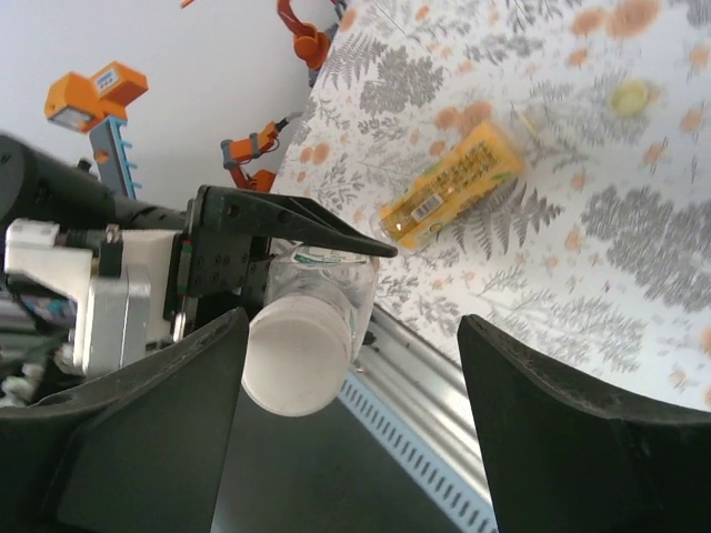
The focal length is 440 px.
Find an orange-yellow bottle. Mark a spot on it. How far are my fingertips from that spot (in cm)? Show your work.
Where the fingertips would meet: at (352, 321), depth ≈ 14.9 cm
Orange-yellow bottle: at (450, 189), depth ≈ 45.2 cm
Ahead = object depth − fingertip depth = 45.2 − 14.9 = 30.3 cm
Right of the fingertips ≈ 9.8 cm
Down from the fingertips ≈ -9.7 cm
Distance = √(ahead² + right² + down²) = √(30.3² + 9.8² + (-9.7)²) = 33.3 cm
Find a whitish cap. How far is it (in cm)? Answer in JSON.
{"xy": [291, 361], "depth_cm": 15.5}
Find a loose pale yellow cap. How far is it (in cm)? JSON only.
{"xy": [628, 98], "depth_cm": 39.8}
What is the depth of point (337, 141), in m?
0.692
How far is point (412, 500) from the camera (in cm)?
47.1
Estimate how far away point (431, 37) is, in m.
0.592
